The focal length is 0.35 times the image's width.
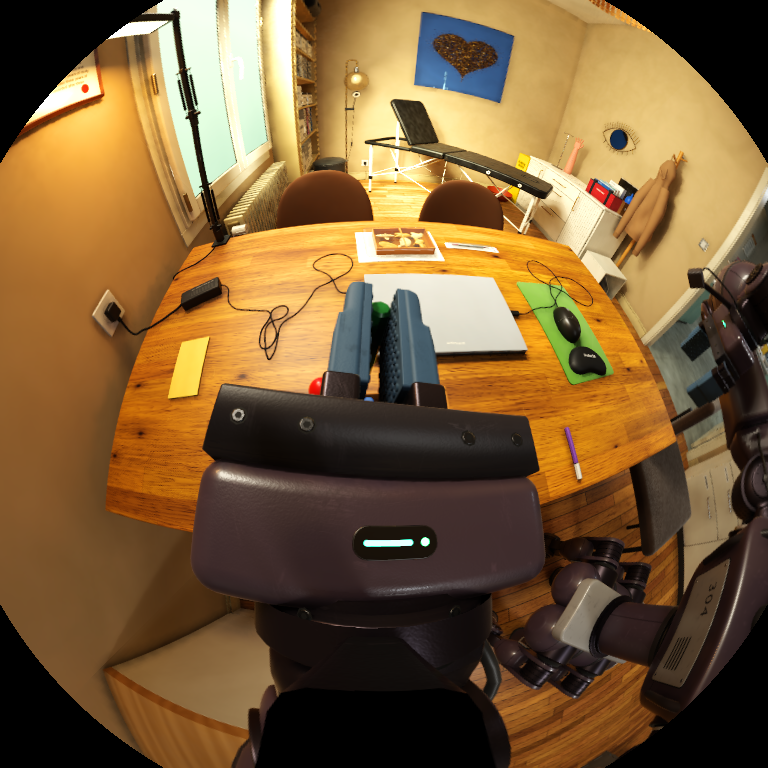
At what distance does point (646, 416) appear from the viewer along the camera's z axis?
433mm

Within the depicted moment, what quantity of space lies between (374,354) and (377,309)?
0.03m

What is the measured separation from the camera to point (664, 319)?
53.37 inches

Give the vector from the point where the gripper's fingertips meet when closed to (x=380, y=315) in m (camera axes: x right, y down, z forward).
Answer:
(0.002, 0.003, -0.013)

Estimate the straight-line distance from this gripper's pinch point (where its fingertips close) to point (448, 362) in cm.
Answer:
35.9

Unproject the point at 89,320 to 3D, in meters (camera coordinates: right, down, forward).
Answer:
(-0.655, -0.141, 0.317)

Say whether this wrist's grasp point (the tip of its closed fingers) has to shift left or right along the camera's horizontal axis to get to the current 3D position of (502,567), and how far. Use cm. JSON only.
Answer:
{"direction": "right", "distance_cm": 3.3}

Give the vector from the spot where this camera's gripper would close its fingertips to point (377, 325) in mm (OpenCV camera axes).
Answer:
(1, 7, -9)

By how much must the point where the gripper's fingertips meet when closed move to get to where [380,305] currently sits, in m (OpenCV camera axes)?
(0.002, -0.002, -0.011)

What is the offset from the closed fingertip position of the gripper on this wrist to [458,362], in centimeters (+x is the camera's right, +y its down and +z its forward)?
(13.8, -0.5, 34.0)

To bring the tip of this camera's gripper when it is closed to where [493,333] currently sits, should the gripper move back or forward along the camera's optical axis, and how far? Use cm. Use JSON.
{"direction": "forward", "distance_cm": 35.4}

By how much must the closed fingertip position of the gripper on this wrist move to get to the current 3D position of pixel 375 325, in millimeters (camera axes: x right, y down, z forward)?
(0, 7, -9)

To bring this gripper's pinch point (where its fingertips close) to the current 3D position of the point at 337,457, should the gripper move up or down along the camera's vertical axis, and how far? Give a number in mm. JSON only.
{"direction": "down", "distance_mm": 50}

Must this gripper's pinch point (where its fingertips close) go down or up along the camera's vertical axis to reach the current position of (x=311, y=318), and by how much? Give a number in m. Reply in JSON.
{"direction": "up", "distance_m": 0.095}

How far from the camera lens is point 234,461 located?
0.06m

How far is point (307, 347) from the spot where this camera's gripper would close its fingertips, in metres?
0.37

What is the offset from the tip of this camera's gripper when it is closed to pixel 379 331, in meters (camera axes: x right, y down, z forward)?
(0.002, 0.009, -0.005)

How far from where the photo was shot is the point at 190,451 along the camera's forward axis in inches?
14.08
